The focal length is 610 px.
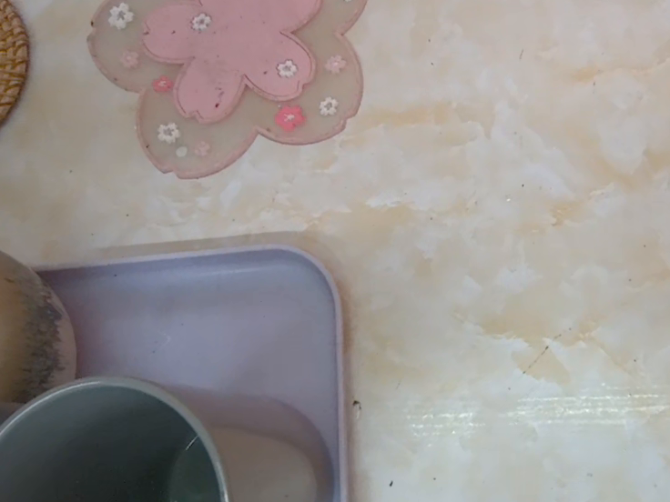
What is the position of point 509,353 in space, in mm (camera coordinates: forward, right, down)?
(281, 84, 46)

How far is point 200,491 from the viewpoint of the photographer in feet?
0.97

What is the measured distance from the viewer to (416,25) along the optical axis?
1.107 feet

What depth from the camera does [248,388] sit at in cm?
30.7

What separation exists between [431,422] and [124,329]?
155mm

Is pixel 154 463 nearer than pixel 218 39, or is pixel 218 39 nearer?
pixel 154 463

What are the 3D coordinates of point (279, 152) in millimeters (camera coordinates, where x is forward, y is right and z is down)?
(338, -25, -48)

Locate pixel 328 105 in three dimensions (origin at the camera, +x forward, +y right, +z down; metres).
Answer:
(0.336, 0.000, -0.072)

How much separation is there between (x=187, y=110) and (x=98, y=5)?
86mm

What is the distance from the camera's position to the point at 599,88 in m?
0.30

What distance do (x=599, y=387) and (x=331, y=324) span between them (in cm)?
13.1

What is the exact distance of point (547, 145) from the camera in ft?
0.99

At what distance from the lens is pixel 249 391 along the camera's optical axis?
0.31 meters

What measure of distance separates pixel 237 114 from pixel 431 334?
0.15 meters

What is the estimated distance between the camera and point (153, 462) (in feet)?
0.91

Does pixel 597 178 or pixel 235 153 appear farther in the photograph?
pixel 235 153

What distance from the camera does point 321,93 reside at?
340mm

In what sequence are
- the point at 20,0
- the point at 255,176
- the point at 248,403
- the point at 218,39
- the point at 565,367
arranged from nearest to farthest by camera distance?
the point at 565,367, the point at 248,403, the point at 255,176, the point at 218,39, the point at 20,0

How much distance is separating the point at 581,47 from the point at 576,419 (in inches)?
7.23

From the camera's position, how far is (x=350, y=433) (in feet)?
0.96

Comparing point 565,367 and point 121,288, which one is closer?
point 565,367

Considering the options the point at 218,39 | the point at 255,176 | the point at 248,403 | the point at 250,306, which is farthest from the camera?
the point at 218,39

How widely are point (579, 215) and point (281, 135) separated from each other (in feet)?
0.53
